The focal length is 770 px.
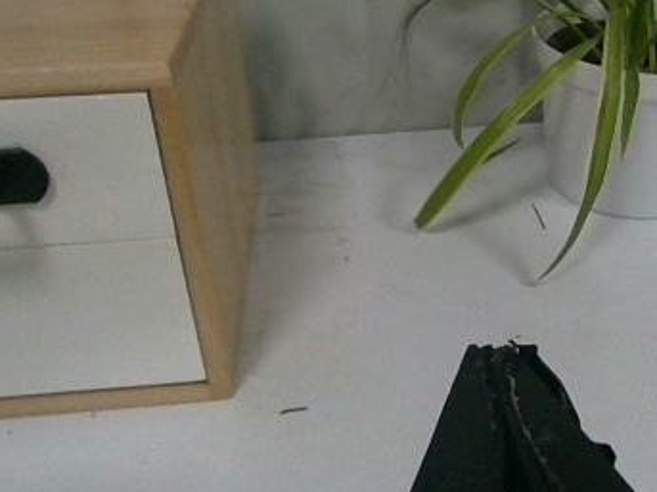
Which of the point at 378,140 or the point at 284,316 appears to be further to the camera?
the point at 378,140

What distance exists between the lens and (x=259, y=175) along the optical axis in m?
0.661

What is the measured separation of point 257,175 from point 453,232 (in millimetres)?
170

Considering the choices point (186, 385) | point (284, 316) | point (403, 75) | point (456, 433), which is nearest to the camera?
point (456, 433)

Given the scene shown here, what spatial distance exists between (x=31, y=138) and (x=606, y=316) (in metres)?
0.360

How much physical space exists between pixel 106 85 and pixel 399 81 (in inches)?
15.30

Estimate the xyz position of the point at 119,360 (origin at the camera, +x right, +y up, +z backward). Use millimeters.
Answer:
(-113, -62, -435)

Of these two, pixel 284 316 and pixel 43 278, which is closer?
pixel 43 278

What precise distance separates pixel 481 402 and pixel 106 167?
308mm

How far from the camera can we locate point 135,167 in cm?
36.5

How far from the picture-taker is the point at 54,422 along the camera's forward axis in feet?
1.487

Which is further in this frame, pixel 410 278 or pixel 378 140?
pixel 378 140

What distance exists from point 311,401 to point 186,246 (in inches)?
4.96

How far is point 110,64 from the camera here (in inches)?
13.36

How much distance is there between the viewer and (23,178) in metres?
0.362

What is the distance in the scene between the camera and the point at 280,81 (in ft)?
2.236

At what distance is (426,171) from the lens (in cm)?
66.4

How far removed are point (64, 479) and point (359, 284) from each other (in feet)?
0.729

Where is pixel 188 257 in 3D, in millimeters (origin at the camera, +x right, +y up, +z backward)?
(-70, -5, -395)

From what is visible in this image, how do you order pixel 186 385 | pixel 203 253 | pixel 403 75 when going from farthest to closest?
pixel 403 75
pixel 186 385
pixel 203 253

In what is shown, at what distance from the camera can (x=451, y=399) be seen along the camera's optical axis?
0.088m

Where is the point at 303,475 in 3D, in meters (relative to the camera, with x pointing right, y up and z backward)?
(-0.012, -0.120, -0.411)

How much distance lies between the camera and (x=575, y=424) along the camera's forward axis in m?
0.082
